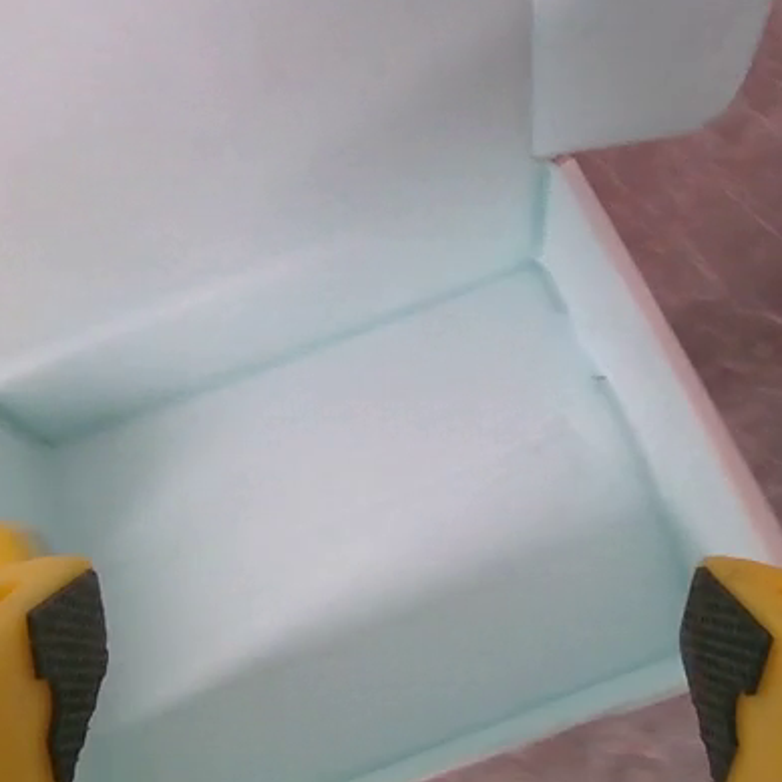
- Does the end effector need a leftward or rightward shift to align with the box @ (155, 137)? Answer in a sentence.
- Relative to the end effector, the box falls on the left.
- wrist cam says up or down from the gripper's centerline for the box? Answer in a sentence.
- The gripper, to aim squarely at the box, must move in the image up.
- If the gripper moves 40 millimeters in the direction it points, is it still short of the box, or not?
- yep
